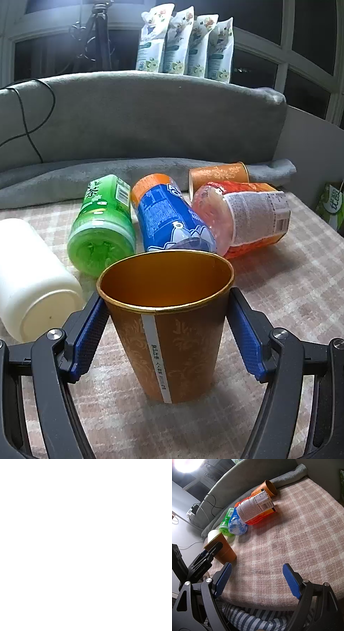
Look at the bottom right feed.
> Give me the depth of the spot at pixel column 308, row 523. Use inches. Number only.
5.8
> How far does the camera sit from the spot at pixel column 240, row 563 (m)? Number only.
0.221
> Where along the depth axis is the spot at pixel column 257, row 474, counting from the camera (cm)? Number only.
26.6
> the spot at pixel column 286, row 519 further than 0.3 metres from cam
No
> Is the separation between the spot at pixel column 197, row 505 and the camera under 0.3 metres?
No
